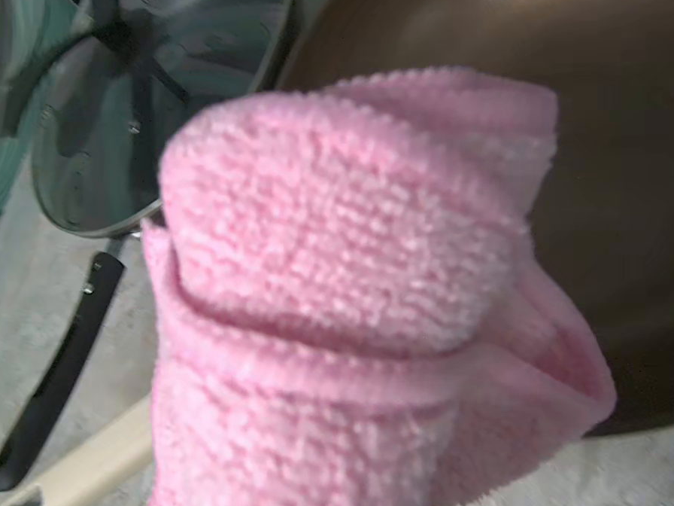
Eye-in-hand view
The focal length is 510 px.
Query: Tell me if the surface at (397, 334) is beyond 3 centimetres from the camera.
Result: Yes.
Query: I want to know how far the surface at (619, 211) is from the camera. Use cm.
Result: Approximately 29.3 centimetres.
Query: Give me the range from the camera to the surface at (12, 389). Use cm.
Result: The depth is 52.2 centimetres.
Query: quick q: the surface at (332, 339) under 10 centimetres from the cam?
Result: Yes.
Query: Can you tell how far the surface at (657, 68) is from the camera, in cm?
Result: The surface at (657, 68) sits about 30.7 centimetres away.
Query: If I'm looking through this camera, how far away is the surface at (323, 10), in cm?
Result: About 36.1 centimetres from the camera.
